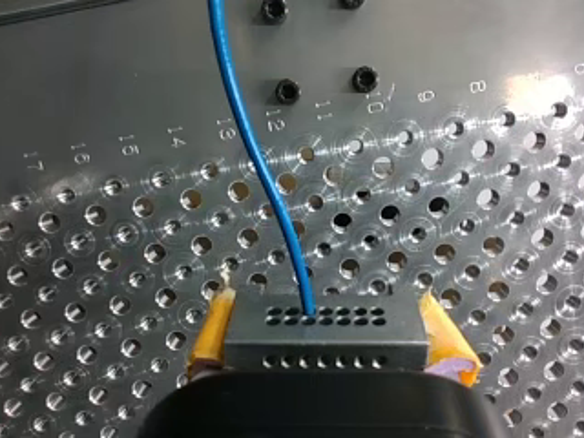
### please estimate depth for the perforated metal desk near (521, 227)
(in centimeters) Reply in plain English.
Seen from the camera, the perforated metal desk near (521, 227) lies at a depth of 22.2 centimeters.

### Estimate the camera's range to the spot at pixel (26, 362). (in centimeters) Reply in plain English.
Relative to the camera, the spot at pixel (26, 362) sits at a depth of 24.8 centimeters.

### Work out how far the spot at pixel (438, 227) is from the camera's viewpoint. (in centimeters) Reply in plain English.
The camera sees the spot at pixel (438, 227) at a depth of 22.5 centimeters.

### The spot at pixel (28, 281) is how far from the camera, in centimeters? Reply in plain English.
The range from the camera to the spot at pixel (28, 281) is 24.1 centimeters.

### How far is the spot at pixel (438, 227) to the perforated metal desk near (521, 227), in centimeters? Reply in plain English.
A straight line from the spot at pixel (438, 227) to the perforated metal desk near (521, 227) would be 3.3 centimeters long.

